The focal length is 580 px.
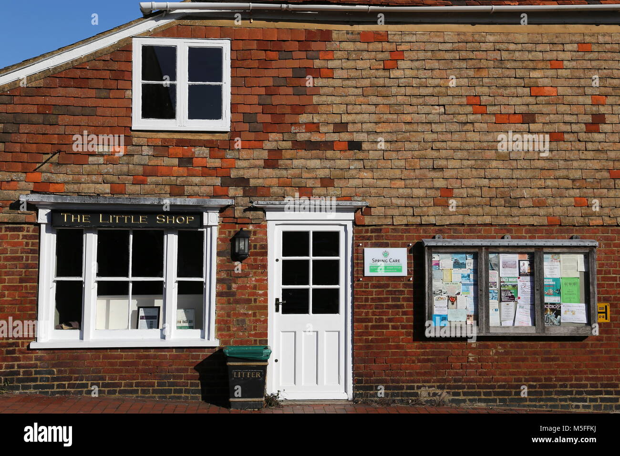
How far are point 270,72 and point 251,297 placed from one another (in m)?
3.17

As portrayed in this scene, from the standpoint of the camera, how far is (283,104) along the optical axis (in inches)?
323

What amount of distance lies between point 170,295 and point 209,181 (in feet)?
5.45

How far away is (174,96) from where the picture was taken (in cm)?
817

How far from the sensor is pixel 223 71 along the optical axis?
820 centimetres

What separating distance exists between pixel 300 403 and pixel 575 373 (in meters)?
3.83

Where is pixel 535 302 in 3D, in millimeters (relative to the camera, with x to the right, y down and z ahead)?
(3117, 1024, 8031)

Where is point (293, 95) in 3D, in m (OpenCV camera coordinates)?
(-0.23, -1.88, 8.23)

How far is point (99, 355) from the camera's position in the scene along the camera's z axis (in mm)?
7805

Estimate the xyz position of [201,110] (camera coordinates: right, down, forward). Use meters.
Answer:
(-1.53, -1.66, 8.20)

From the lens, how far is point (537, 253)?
8.05m

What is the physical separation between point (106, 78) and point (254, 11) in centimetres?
228

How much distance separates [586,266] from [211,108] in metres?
5.71

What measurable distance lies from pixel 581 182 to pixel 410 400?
12.8 feet

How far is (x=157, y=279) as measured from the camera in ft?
26.1

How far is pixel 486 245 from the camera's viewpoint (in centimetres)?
802

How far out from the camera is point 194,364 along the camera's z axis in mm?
7863

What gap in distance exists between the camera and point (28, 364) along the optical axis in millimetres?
7715
